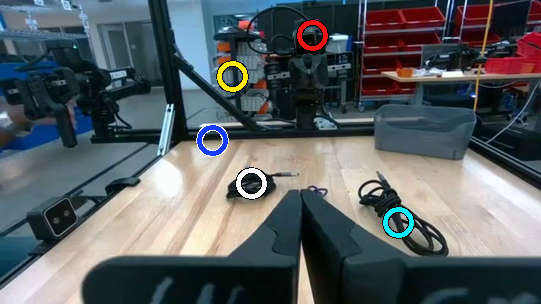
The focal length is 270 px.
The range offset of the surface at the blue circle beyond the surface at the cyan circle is 42.2 cm.
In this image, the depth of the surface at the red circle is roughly 54.9 cm.
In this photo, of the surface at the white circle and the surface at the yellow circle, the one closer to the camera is the surface at the white circle.
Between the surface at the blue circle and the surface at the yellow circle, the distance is 200.6 cm.
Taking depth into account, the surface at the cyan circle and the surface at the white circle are 23.4 cm apart.
